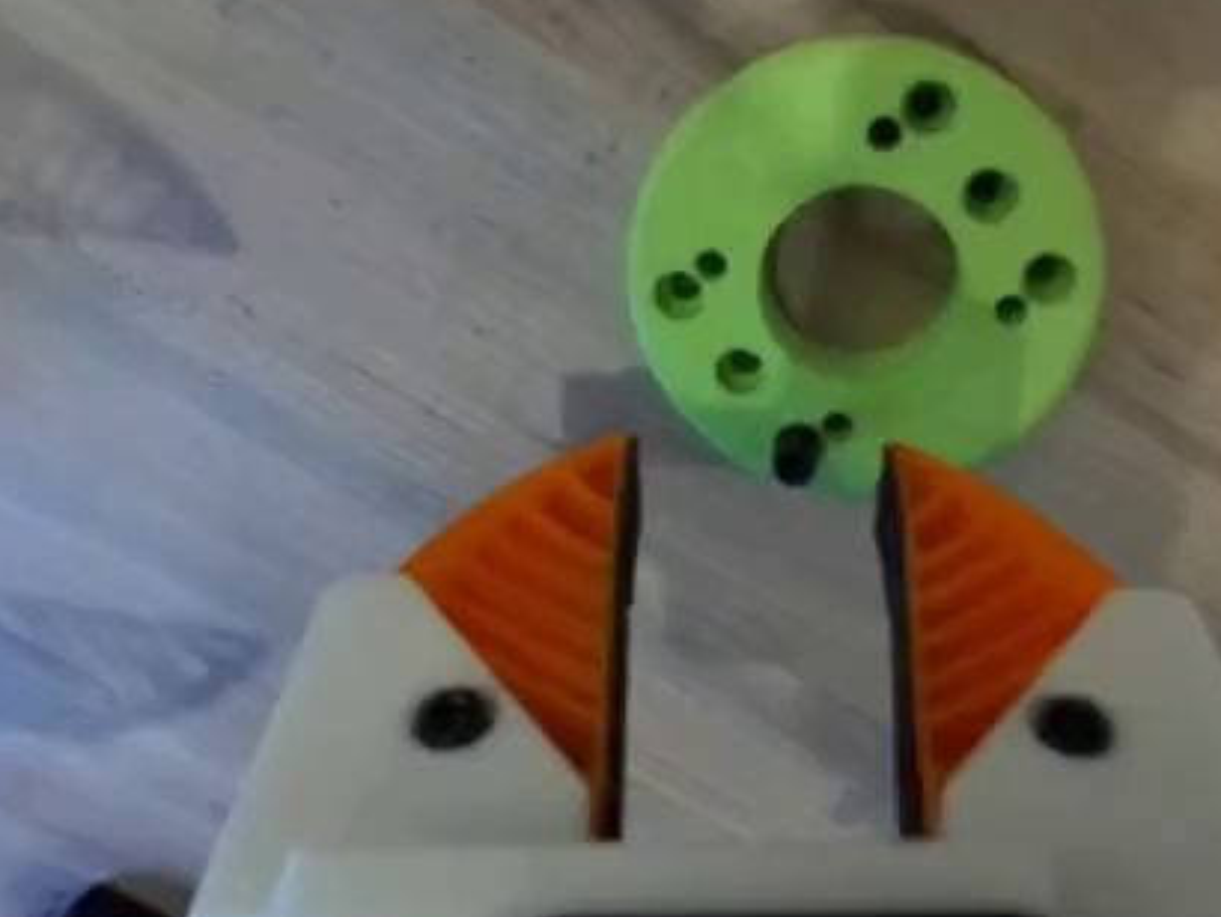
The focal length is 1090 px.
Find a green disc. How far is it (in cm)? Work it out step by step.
Pixel: (874, 111)
Opposite edges: (636, 323), (1090, 197)
Span in the image = sqrt((1090 - 636)^2 + (323 - 197)^2) = 471 px
Actual span ≈ 8.6 cm
Depth = focal length * actual span / span in the image = 1090 * 8.6 / 471 = 19.9 cm
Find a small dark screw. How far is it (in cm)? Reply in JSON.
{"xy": [1073, 727], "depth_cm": 15.1}
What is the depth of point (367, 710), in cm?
13.8
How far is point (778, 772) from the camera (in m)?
0.27
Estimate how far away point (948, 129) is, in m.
0.19
